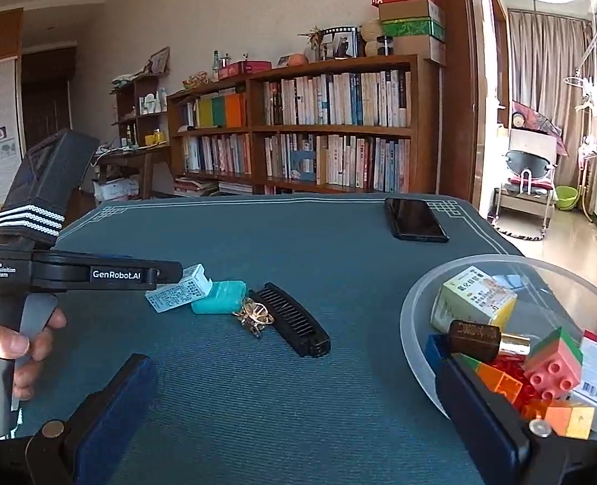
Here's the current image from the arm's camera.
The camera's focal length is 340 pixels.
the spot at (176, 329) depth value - 0.280 m.
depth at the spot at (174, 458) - 0.163 m.
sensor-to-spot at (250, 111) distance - 1.460 m.
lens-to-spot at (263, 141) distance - 1.543 m.
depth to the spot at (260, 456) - 0.168 m.
